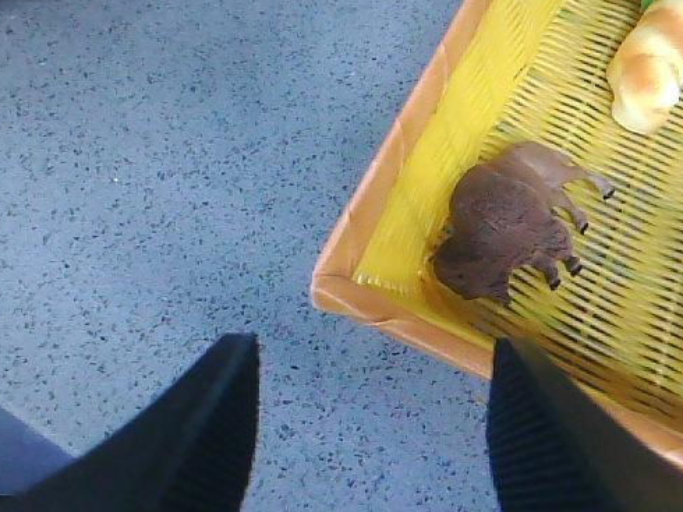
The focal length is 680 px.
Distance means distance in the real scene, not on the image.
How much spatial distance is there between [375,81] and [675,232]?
0.551 feet

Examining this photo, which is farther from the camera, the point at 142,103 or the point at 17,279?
the point at 142,103

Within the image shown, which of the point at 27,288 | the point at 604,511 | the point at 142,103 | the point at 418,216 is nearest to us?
the point at 604,511

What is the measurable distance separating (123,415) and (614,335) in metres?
0.21

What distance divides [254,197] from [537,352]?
0.24 meters

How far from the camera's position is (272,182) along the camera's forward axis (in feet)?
1.11

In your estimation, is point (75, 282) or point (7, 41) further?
point (7, 41)

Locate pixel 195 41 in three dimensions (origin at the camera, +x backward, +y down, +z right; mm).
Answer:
(-368, -115, -78)

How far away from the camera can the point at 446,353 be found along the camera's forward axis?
22.6 centimetres

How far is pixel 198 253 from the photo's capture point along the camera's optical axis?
12.86 inches

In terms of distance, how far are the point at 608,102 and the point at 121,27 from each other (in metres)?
0.26

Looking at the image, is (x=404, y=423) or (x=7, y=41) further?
(x=7, y=41)

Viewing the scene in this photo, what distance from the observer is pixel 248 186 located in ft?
1.11

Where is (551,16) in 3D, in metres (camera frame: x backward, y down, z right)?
(-0.364, -0.131, 0.114)

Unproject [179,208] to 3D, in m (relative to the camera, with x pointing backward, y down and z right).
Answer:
(-0.335, -0.023, -0.078)

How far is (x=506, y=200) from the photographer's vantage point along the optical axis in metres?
0.29

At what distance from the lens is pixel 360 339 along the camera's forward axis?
12.20 inches

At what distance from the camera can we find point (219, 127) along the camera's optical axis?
1.149ft

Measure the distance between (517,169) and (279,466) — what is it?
162 mm

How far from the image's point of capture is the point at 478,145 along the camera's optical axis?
12.72 inches

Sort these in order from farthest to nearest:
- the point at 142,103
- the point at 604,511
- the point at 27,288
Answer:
the point at 142,103, the point at 27,288, the point at 604,511

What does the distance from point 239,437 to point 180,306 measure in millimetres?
226

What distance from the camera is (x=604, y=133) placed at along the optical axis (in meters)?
0.34
